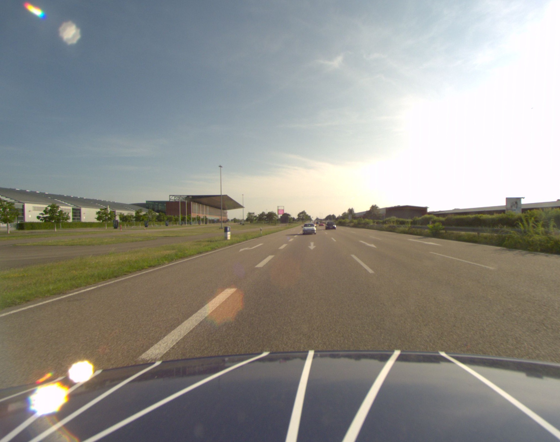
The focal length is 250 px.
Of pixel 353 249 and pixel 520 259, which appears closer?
pixel 520 259

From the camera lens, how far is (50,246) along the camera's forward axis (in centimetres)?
2821

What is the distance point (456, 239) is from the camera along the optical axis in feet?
50.7

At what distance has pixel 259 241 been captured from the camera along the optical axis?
74.7 feet

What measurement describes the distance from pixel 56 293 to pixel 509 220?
52.8 metres

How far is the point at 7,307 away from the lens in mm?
5972

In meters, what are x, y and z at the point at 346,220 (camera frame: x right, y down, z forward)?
(19.79, -0.23, 72.79)

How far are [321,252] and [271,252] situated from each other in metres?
2.79

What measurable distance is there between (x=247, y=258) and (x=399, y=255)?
22.9 ft

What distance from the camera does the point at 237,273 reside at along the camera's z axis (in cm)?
877

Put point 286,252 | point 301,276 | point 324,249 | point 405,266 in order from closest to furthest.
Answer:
point 301,276 < point 405,266 < point 286,252 < point 324,249

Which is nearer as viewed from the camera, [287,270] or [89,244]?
[287,270]

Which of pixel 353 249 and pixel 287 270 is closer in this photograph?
pixel 287 270

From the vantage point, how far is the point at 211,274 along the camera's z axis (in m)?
8.91

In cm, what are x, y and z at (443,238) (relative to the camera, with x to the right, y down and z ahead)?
(1182, 129, 1698)

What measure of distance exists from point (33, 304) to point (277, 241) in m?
16.3

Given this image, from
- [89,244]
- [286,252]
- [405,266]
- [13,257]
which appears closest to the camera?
[405,266]

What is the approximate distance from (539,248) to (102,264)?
18.5 metres

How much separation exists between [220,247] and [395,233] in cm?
1725

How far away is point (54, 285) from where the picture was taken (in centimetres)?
865

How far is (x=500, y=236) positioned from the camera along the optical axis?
1267cm

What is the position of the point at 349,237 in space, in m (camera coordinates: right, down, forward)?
(6.45, 1.53, 22.46)

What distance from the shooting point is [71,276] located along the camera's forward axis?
1020 cm
